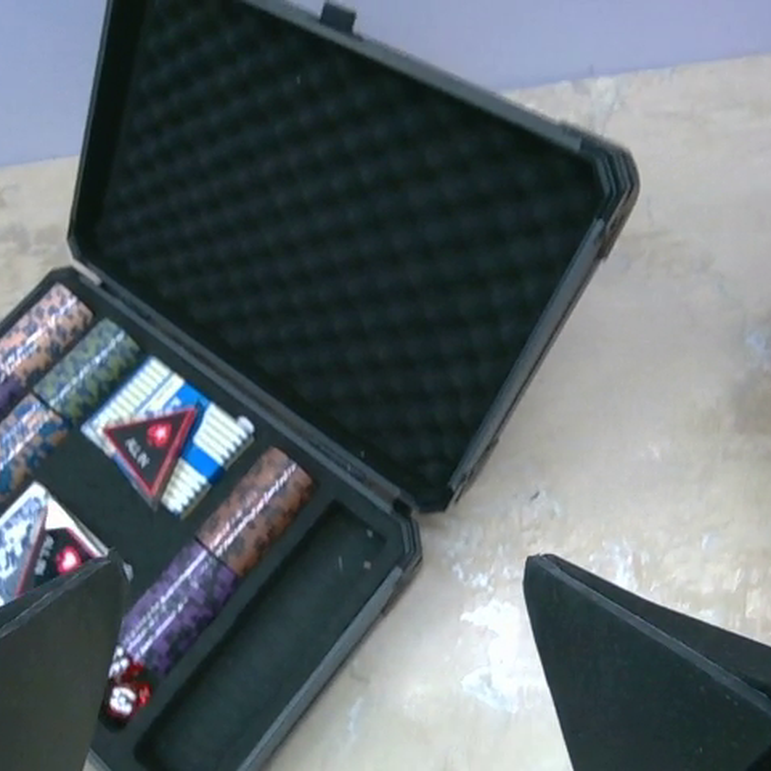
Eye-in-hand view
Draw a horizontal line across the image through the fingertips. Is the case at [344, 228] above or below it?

above

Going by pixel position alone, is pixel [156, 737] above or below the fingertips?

below

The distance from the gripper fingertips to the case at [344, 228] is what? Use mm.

283 mm

